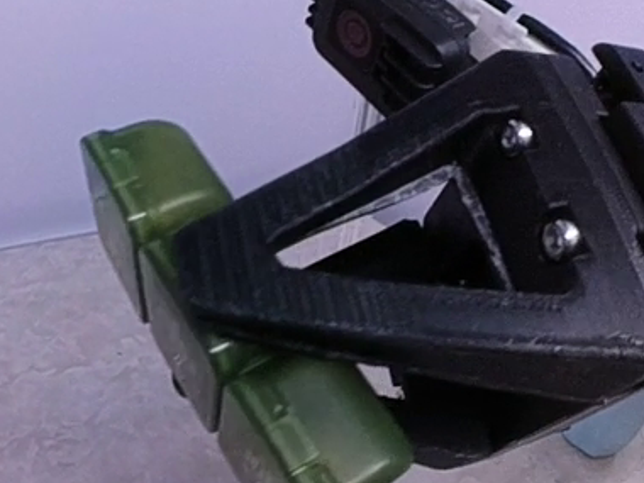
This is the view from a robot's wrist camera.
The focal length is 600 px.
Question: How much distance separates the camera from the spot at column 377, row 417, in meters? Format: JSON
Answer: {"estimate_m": 0.091}

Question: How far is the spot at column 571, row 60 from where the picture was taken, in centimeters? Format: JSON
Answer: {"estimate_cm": 11.2}

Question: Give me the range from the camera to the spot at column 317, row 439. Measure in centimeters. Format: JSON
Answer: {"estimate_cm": 8.7}

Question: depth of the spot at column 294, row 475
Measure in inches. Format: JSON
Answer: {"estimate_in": 3.3}

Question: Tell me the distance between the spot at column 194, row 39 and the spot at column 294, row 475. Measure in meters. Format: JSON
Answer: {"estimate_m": 0.646}

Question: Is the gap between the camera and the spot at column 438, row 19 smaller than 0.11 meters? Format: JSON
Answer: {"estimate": false}

